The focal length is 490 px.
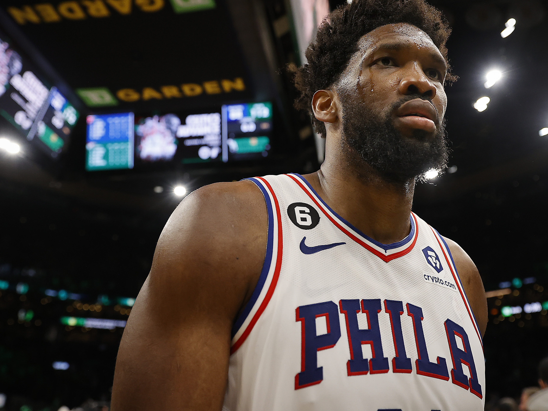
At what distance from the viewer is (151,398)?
1112 mm

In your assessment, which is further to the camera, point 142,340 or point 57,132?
point 57,132

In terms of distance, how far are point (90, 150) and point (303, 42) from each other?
2.86 meters

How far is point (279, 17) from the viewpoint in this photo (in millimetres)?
5104

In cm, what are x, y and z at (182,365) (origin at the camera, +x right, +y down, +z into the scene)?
(-21, 36, 113)

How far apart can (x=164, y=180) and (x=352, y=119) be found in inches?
227

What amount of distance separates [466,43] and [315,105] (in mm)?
7122

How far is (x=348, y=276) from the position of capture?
4.57 feet

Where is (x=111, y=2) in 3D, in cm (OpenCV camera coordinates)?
(-164, -206, 503)

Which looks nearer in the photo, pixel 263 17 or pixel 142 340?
pixel 142 340

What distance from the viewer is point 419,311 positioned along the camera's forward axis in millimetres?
1427

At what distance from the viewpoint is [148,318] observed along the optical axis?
3.88 feet

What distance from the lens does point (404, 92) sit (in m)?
1.54

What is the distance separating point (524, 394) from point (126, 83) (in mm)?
7973

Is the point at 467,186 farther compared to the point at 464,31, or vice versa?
the point at 467,186

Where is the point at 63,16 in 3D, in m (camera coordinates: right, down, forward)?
(-2.23, -2.01, 5.31)

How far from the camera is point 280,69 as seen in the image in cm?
413

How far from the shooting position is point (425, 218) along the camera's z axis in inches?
832

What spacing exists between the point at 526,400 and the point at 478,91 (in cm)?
531

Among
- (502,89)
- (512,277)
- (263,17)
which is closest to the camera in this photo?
(263,17)

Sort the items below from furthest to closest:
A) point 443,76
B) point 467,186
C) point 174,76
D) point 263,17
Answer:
point 467,186 > point 174,76 > point 263,17 > point 443,76

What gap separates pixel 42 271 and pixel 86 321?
215 inches

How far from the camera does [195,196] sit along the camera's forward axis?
1.38 m
